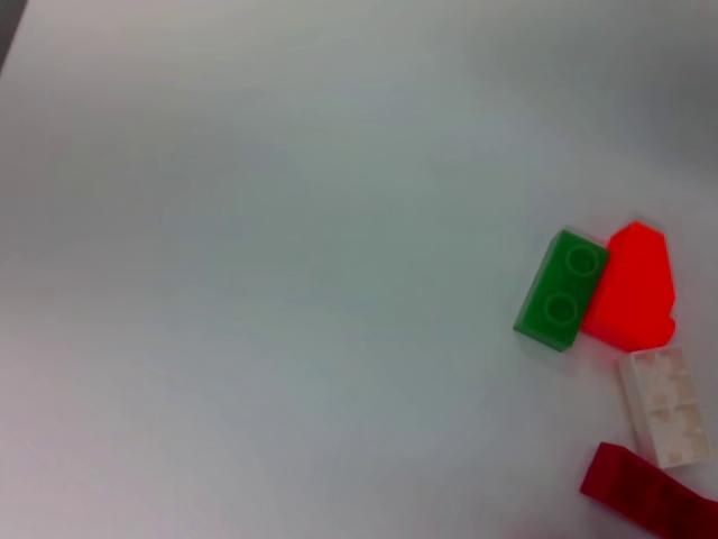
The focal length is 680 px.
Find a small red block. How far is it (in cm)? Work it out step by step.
Position in the image: (634, 298)
Edge pixels: (621, 348), (659, 232)
Apparent size = sqrt((659 - 621)^2 + (348 - 232)^2) = 122 px
Physical size ≈ 3.4 cm
Distance = focal length * physical size / apparent size = 680 * 3.4 / 122 = 19.0 cm
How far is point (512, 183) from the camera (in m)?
0.21
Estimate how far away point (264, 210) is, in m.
0.20
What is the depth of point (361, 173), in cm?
20.9
